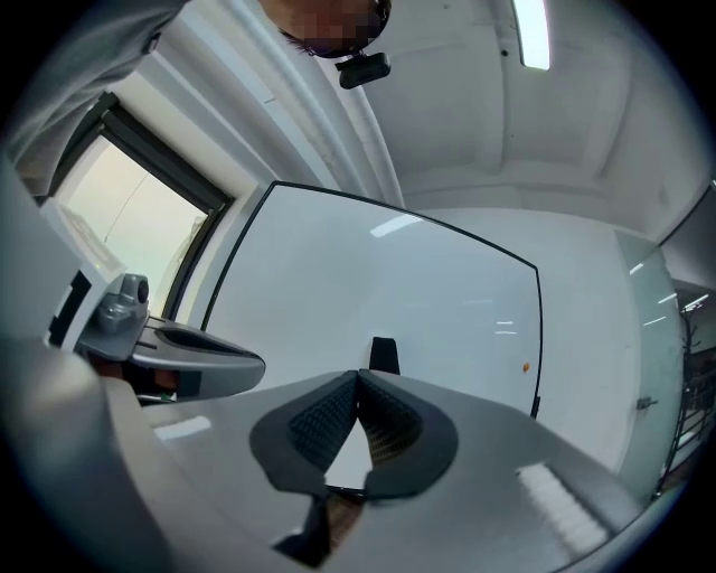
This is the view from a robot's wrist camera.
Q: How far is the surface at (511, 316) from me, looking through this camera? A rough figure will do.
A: About 50 centimeters from the camera.
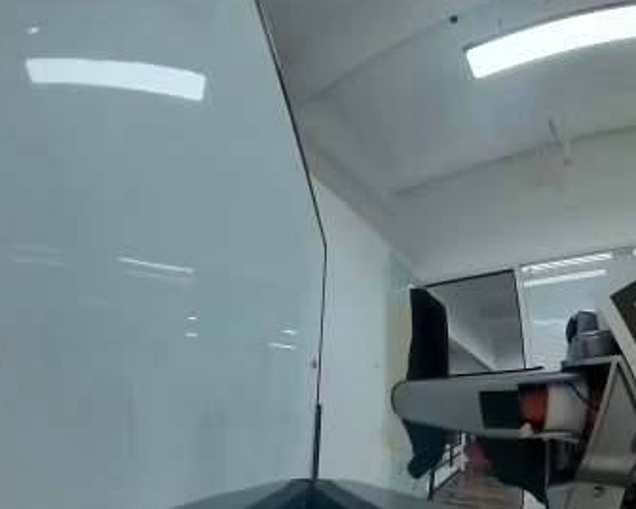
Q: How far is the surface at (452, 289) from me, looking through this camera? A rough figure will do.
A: About 305 centimeters from the camera.
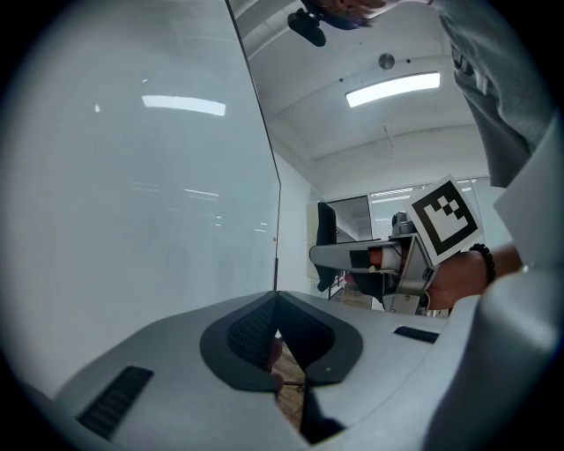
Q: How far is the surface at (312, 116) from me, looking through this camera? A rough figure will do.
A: About 185 centimeters from the camera.
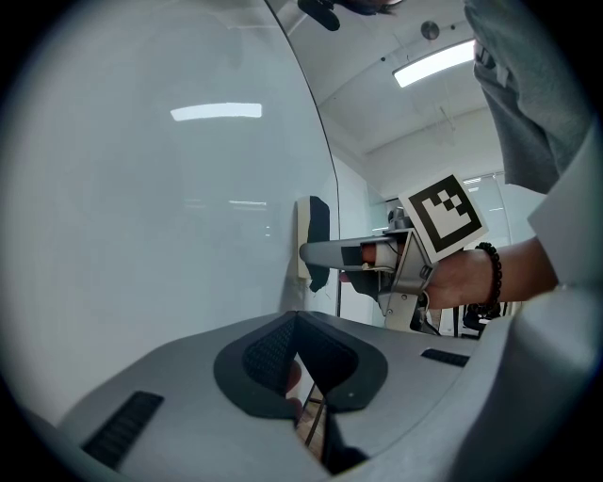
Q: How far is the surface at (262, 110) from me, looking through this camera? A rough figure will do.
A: About 12 centimeters from the camera.
